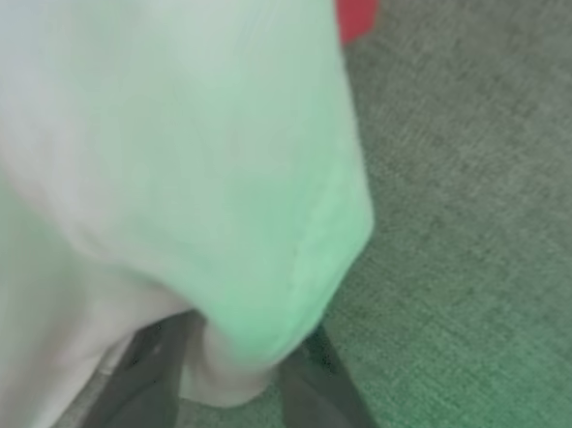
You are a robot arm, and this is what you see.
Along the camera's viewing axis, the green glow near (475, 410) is ninety-three millimetres out.
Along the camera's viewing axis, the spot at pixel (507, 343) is ninety-three millimetres out.
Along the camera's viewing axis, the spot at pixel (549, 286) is ninety-three millimetres out.
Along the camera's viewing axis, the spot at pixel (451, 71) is ninety-two millimetres out.
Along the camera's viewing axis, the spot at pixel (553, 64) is ninety-three millimetres out.
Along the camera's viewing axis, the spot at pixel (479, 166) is ninety-three millimetres out.
